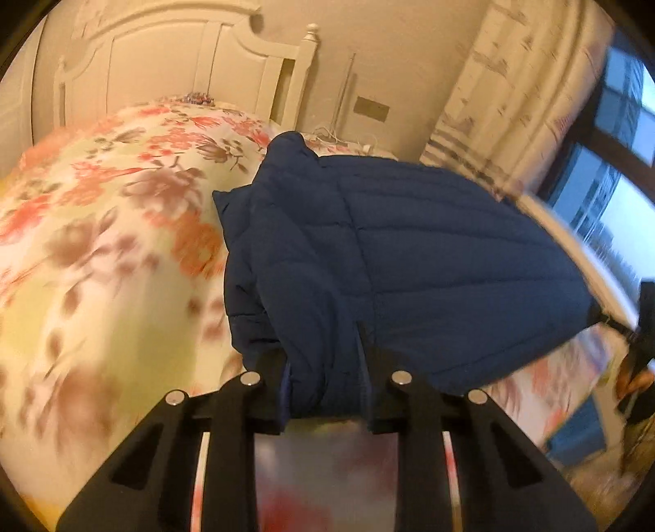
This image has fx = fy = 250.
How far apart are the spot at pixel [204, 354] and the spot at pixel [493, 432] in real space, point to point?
roughly 14.0 cm
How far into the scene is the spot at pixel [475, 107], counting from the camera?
76.6 cm or so.
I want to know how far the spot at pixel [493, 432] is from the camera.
4.8 cm from the camera.
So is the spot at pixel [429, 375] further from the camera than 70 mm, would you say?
yes
